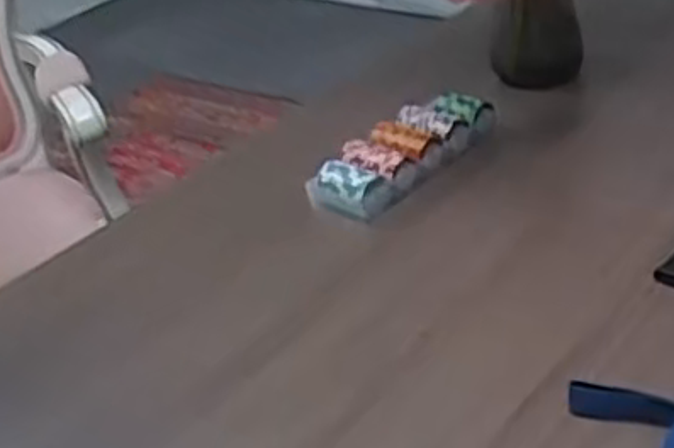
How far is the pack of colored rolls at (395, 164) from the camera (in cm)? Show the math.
Endpoints: (315, 207), (474, 96)
True size ≈ 18.7 cm
Apparent size = √((474 - 315)² + (207 - 96)²) = 194 px
Focal length ≈ 990 px
Depth = focal length · true size / apparent size = 990 · 18.7 / 194 = 95.4 cm
